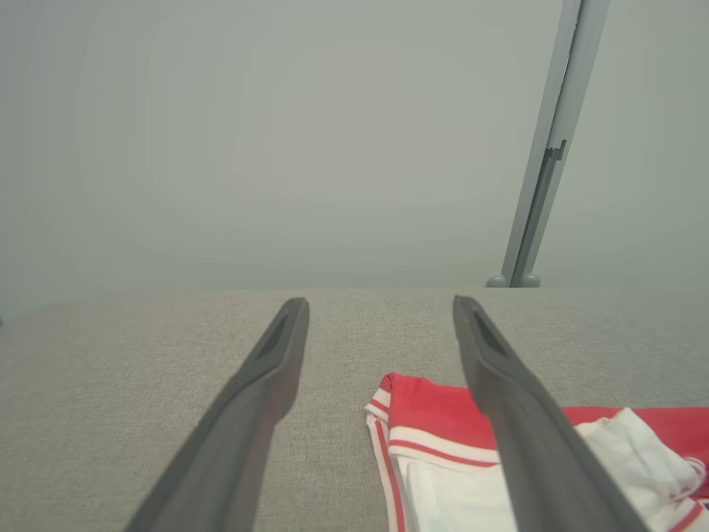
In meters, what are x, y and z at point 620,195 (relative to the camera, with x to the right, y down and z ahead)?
(0.518, -0.139, 0.657)

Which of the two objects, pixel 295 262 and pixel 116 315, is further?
pixel 295 262

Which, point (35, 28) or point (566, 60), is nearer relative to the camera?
point (35, 28)

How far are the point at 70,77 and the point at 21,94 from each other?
77 millimetres

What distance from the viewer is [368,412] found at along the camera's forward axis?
9.33 inches

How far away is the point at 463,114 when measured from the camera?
0.590 m

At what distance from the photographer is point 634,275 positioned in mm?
728

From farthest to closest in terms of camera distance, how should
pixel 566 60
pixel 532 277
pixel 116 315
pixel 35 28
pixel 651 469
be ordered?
pixel 532 277 → pixel 566 60 → pixel 35 28 → pixel 116 315 → pixel 651 469

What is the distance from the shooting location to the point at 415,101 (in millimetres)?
579

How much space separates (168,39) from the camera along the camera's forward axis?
526 mm

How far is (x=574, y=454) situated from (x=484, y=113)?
0.631 metres

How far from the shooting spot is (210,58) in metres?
0.540

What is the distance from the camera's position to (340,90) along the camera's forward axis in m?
0.568

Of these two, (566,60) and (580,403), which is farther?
(566,60)

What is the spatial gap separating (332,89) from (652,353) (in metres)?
0.536

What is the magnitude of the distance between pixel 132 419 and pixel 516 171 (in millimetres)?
649

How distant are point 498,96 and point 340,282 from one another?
42.6 cm

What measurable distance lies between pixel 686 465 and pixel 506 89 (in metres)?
0.585

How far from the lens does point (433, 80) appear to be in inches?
22.33

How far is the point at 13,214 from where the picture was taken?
60.8 centimetres

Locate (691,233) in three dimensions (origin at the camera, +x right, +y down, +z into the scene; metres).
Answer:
(0.713, -0.072, 0.687)

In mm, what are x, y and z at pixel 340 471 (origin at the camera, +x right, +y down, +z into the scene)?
(-8, 117, 199)

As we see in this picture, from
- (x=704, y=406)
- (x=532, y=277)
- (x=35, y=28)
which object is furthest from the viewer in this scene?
(x=532, y=277)
